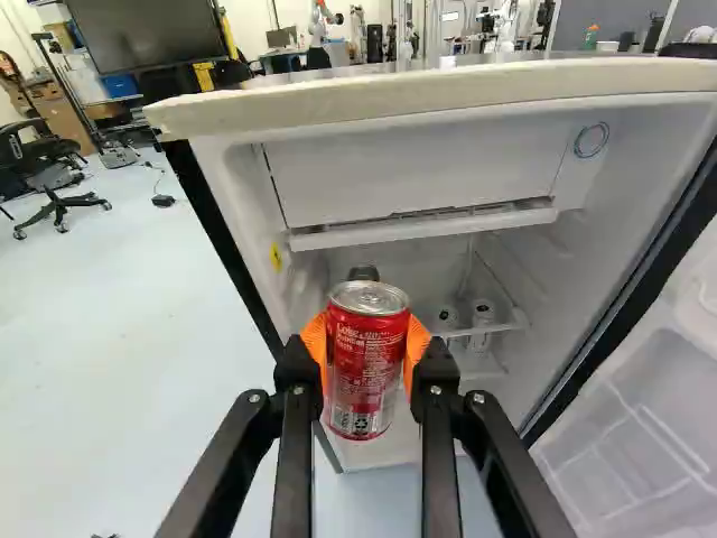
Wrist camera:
The estimated depth of the open fridge at (436, 98) from the camera is 17.3 cm.
In camera coordinates, the point at (207, 77) has a depth of 378.8 cm.
Between the point at (631, 411) and the red can at (368, 374), the one lying at greater depth is the point at (631, 411).
The point at (371, 516) has a depth from the camera of 61.2 cm.
Comparing the point at (106, 257) and the point at (345, 464), the more distant object is the point at (106, 257).
The open fridge at (436, 98) and the red can at (368, 374) are 18.4 cm apart.
The distance separating the point at (345, 464) and the point at (371, 516) is roughly 12.0 cm.
